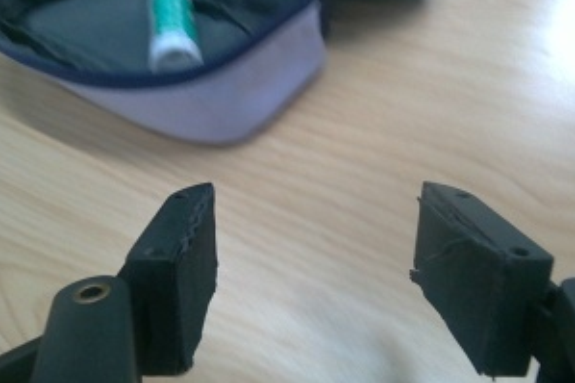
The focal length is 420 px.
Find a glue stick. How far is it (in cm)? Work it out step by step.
Location: (175, 56)
Endpoints: (152, 22), (193, 22)
Size in the image = 193 - 152 = 41 px
True size ≈ 2.1 cm
Distance from the camera = focal length · true size / size in the image = 420 · 2.1 / 41 = 21.5 cm
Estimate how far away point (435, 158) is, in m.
0.180
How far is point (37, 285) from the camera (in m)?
0.155
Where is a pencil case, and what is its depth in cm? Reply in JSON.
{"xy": [56, 10], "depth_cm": 28.7}
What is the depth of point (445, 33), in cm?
24.6
